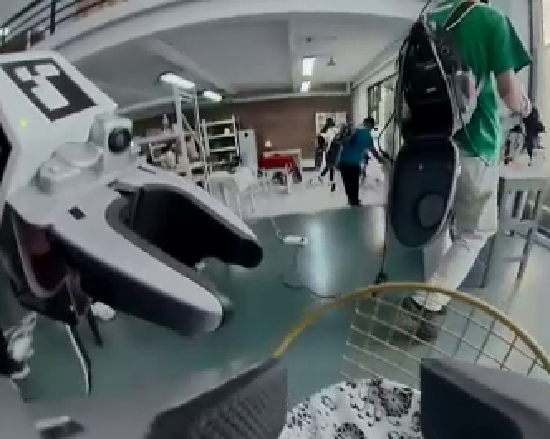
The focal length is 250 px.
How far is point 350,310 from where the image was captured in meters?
1.447

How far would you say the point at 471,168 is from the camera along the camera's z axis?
2.548ft

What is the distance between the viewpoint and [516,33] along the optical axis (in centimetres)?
54.1

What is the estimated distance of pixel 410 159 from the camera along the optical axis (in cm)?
91.9

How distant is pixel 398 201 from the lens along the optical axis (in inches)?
37.06

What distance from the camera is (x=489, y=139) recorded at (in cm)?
72.1

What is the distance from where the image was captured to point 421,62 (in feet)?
2.474

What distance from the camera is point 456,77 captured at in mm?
657
